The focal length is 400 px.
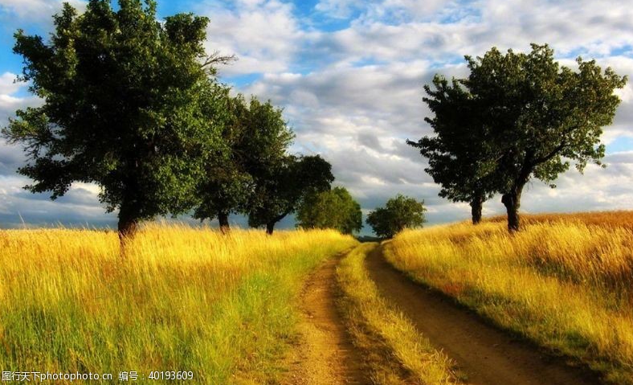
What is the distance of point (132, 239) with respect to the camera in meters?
13.9

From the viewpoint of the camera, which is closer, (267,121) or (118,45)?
(118,45)

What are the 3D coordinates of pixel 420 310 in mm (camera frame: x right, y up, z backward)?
(2675, -3041, -10311)

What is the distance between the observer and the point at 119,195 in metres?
16.7

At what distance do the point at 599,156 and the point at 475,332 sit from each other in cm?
1998

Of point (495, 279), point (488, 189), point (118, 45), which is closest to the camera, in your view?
point (495, 279)

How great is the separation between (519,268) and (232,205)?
17937mm

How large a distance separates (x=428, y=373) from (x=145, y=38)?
14.8 m

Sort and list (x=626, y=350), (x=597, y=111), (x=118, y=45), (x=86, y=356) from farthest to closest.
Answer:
(x=597, y=111), (x=118, y=45), (x=626, y=350), (x=86, y=356)

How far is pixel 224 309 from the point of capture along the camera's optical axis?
299 inches

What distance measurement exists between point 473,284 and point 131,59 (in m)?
13.3

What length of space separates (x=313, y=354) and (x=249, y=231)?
52.7 ft

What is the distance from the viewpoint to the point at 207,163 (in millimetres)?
20397

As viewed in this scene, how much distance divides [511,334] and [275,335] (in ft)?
15.2

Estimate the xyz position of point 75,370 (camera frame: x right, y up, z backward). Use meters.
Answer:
(-2.93, -2.16, -4.85)

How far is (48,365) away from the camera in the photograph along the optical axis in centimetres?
477

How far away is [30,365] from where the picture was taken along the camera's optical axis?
485 centimetres

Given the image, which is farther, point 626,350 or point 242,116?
point 242,116

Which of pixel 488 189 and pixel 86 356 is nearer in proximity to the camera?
pixel 86 356

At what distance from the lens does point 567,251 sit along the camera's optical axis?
43.8ft

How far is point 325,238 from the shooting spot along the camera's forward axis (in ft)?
115

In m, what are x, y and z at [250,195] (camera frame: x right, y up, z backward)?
(-4.68, -0.23, -28.15)

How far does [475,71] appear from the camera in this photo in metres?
25.0
